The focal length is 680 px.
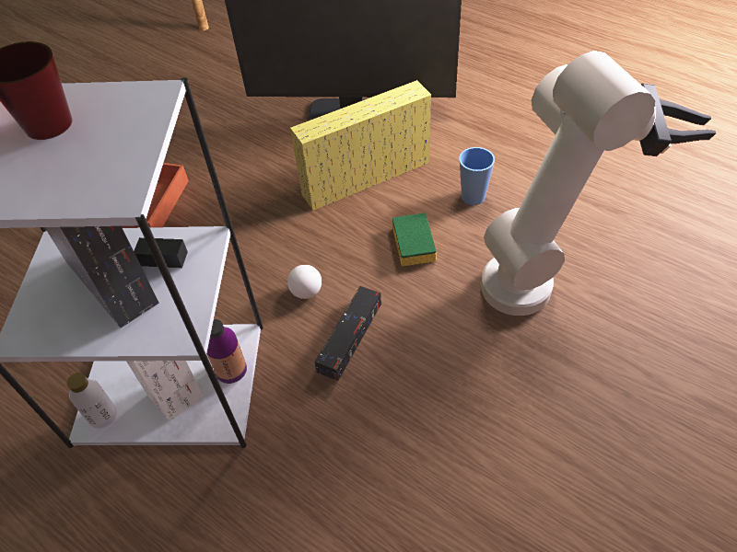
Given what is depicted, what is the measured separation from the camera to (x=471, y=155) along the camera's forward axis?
144.8cm

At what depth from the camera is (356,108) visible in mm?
1413

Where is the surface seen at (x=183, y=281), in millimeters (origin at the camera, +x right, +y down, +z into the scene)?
(-277, 9, 1019)

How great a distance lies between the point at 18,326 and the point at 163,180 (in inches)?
26.28

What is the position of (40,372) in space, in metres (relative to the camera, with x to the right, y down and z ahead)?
(-0.615, 0.180, 1.275)

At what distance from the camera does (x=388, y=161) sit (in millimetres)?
1508

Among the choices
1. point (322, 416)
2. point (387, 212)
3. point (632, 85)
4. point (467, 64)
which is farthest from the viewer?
point (467, 64)

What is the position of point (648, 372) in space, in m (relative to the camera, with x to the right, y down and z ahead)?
(0.497, 0.171, 1.209)

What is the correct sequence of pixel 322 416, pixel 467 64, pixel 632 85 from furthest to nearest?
pixel 467 64, pixel 322 416, pixel 632 85

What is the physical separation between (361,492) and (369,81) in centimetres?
93.5

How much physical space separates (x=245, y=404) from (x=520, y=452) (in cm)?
47.7

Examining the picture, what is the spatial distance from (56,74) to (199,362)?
0.620 meters

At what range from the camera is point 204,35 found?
1.963 m

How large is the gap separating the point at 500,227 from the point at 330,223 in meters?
0.407

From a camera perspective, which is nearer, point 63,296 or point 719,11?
point 63,296

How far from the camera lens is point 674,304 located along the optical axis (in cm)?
129.7

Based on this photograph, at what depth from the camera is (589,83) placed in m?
0.994

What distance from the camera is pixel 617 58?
179.3cm

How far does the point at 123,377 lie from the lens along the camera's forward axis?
1.243 metres

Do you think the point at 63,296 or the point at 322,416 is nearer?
the point at 63,296

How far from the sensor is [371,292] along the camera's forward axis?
130.3cm

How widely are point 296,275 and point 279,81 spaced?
0.546 metres
